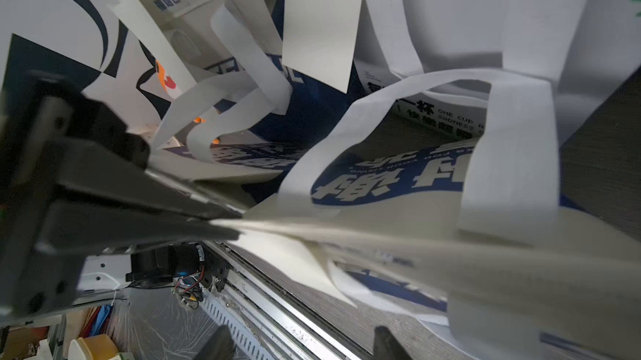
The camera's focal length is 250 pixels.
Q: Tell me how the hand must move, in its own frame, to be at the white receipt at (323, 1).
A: Right 0.8cm, then up 12.6cm, then forward 14.7cm.
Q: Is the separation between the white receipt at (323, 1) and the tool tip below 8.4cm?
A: No.
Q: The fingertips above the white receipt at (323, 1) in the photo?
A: No.
